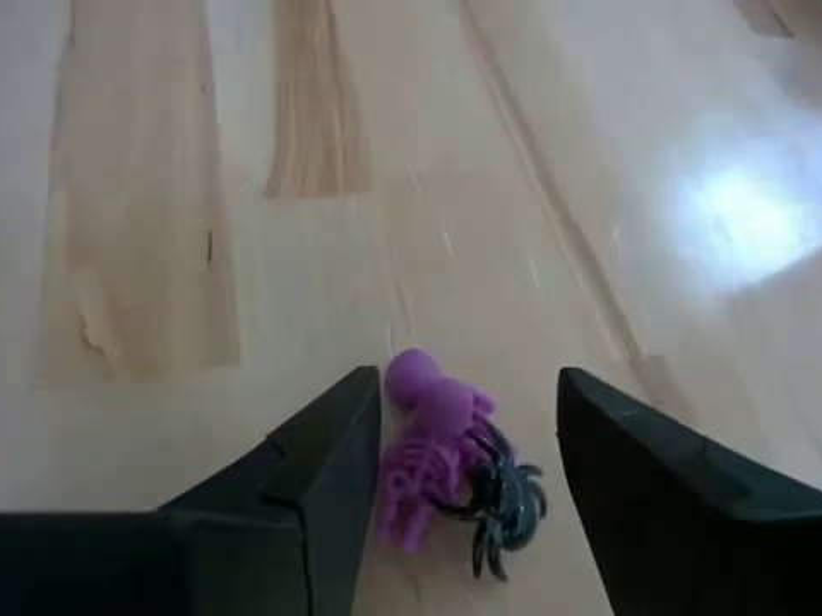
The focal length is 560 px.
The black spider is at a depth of 114 millimeters.
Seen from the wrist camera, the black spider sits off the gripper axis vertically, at 23 millimeters down.
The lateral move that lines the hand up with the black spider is 6 millimeters right.
